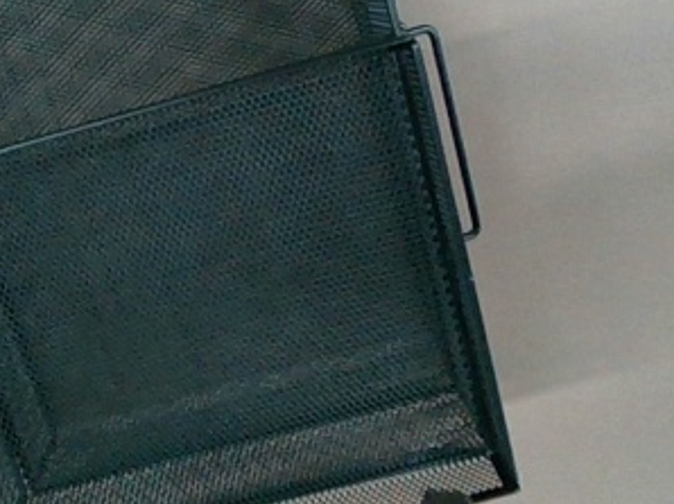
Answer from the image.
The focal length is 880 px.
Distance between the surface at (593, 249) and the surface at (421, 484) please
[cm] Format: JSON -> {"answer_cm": 19.2}
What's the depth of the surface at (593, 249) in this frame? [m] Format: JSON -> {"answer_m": 0.524}
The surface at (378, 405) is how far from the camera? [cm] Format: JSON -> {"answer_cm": 49.6}
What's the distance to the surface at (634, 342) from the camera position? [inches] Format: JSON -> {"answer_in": 21.4}
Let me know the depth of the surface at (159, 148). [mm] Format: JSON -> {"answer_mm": 477}
